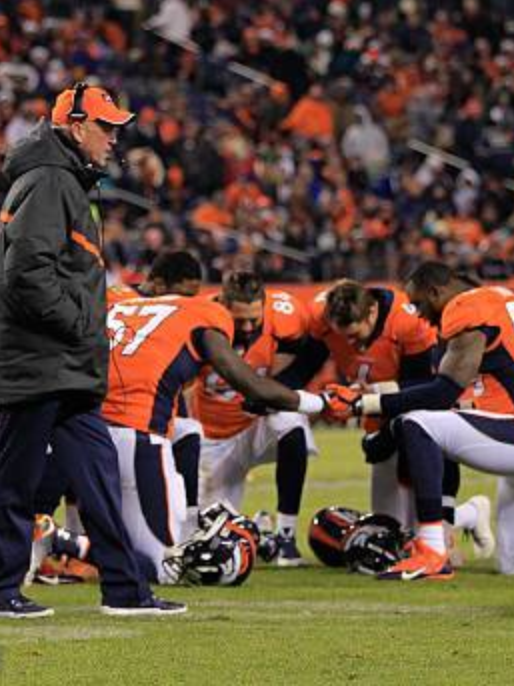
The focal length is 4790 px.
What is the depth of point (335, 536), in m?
21.750
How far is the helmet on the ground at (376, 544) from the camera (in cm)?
2114.1
